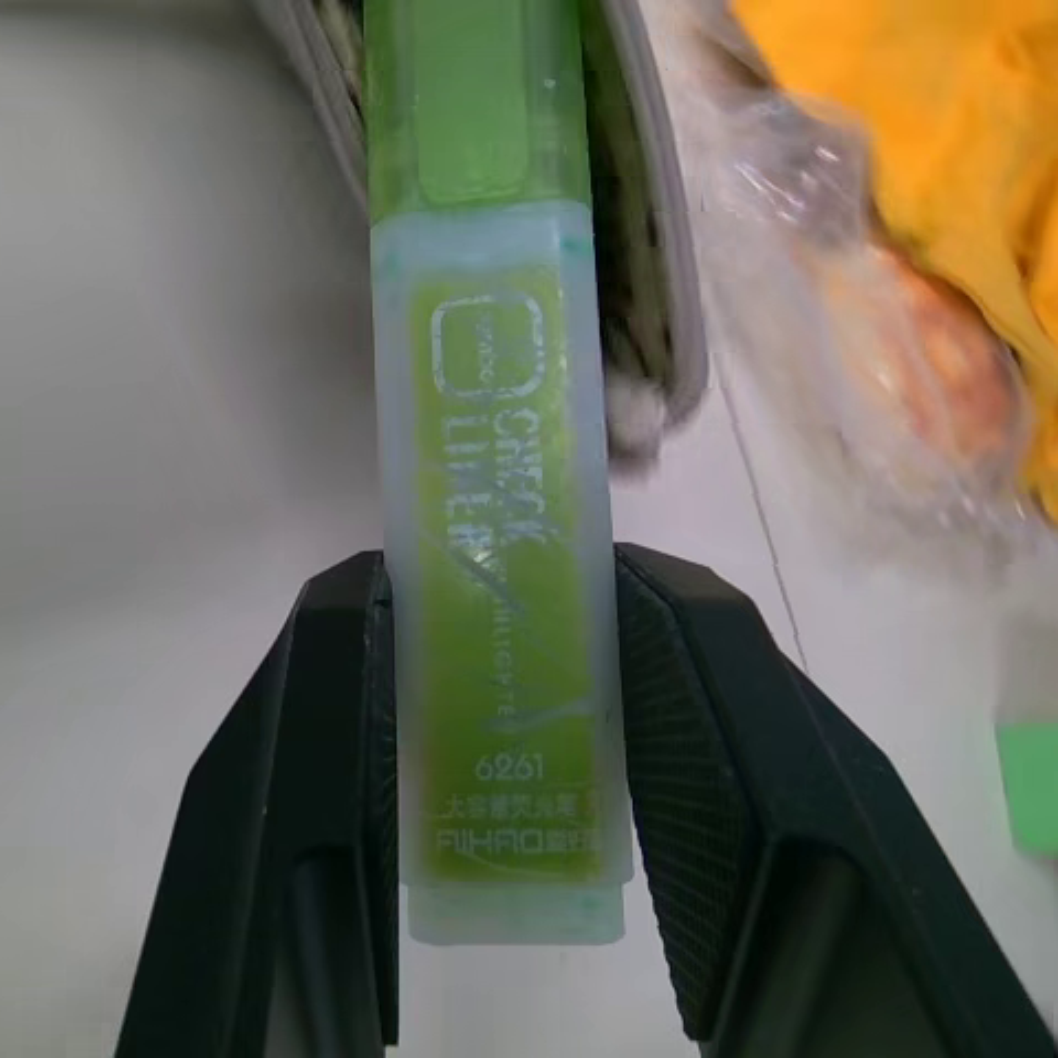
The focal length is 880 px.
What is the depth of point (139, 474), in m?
0.140
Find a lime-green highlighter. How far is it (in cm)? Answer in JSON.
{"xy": [490, 554], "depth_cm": 8.7}
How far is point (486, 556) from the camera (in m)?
0.087
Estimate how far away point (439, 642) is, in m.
0.087
